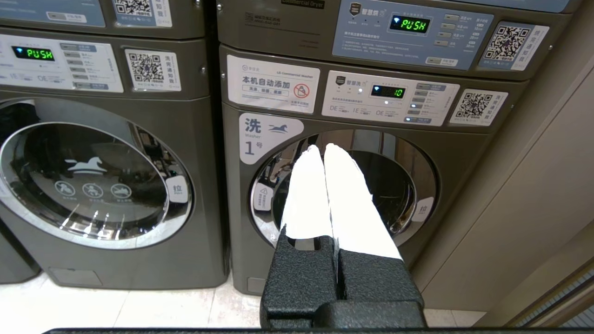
Q: Along the viewing direction, how far away is the beige wall at [534, 208], in centimeters?
A: 88.1
Q: Which has the larger distance to the camera, the surface at [22, 226] or the surface at [343, 52]?
A: surface at [22, 226]
Q: Depth to the surface at [203, 290], please. Measure in centimeters.
A: 122.3
Q: What is the distance between the camera and the surface at [216, 90], in centimeters?
A: 71.6
Q: I'd like to know which is nearer the camera: the surface at [535, 152] or the surface at [33, 61].
A: surface at [33, 61]
Q: What's the depth to the surface at [219, 150], in centimeters?
A: 83.1
Q: I want to know how far the beige wall at [534, 208] is from the surface at [219, 150]. Measure in centimeters.
A: 93.0
